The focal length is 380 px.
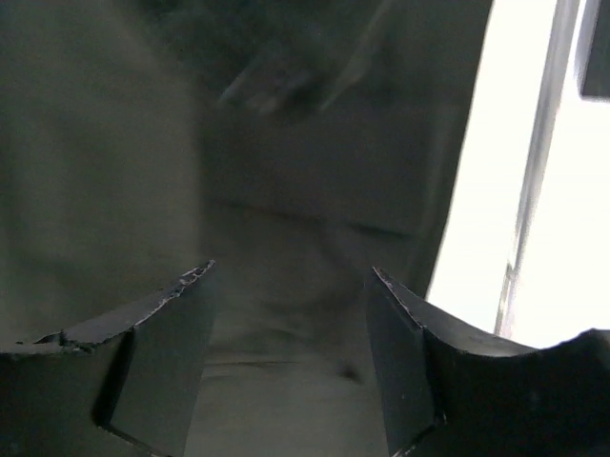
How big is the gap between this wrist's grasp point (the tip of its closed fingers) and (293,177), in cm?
7.4

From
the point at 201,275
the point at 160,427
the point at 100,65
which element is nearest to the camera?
the point at 160,427

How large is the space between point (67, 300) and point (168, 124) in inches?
4.66

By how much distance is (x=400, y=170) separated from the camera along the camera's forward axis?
8.18 inches

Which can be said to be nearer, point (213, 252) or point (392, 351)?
point (392, 351)

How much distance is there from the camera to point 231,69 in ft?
0.639

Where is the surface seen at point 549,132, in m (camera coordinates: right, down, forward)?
(0.142, -0.058, 0.215)

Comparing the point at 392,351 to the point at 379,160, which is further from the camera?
the point at 379,160

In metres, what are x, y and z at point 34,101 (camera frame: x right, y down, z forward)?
(-0.143, -0.069, 0.195)

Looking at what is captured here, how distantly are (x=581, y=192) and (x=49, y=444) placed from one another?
10.54 inches

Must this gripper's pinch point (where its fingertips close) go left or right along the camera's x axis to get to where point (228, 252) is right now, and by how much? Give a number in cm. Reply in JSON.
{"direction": "left", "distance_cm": 3.8}

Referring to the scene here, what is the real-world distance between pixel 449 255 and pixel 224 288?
0.135 meters

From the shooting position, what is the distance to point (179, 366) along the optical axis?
10.7cm

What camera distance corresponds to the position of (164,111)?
19.9cm

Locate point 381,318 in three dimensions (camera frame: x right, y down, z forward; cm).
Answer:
(2.4, 2.7, 11.5)

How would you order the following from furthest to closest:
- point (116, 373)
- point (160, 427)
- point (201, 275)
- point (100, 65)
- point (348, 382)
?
1. point (348, 382)
2. point (100, 65)
3. point (201, 275)
4. point (160, 427)
5. point (116, 373)

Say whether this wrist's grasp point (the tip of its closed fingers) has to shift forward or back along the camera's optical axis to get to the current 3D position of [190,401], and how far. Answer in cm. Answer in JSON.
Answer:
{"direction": "back", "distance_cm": 3.3}

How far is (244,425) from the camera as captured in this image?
0.776 ft

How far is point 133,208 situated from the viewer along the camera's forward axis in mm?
208

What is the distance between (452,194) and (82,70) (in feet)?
0.697

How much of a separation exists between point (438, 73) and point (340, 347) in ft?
0.544

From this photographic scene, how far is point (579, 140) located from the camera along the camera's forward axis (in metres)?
0.216

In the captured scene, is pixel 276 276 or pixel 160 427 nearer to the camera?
pixel 160 427

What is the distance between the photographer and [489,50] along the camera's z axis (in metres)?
0.205

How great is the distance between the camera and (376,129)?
0.203 m

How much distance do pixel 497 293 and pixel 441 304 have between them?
3.5 centimetres

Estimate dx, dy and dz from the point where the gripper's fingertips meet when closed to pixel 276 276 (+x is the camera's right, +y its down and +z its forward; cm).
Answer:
(-1.0, 0.9, 6.7)
